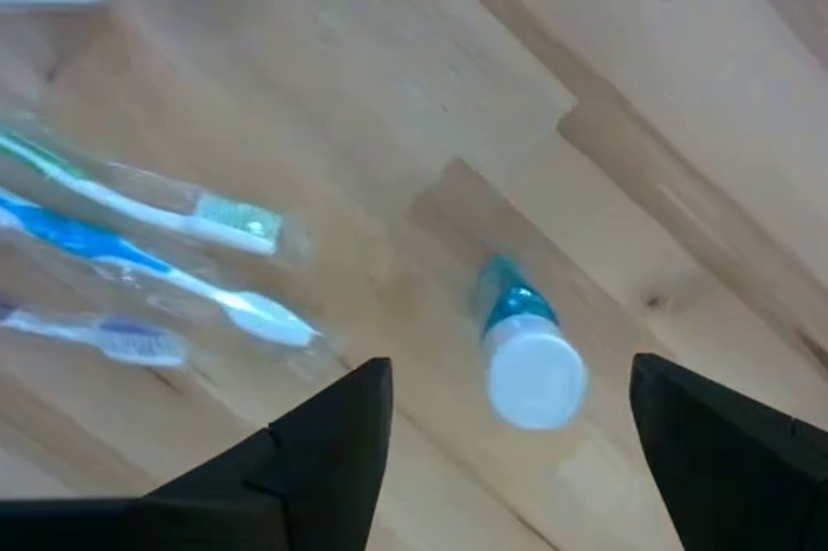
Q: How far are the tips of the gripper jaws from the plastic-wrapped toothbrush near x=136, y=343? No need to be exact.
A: ~164 mm
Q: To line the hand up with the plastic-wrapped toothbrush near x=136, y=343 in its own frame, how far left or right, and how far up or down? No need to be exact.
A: left by 137 mm and down by 33 mm
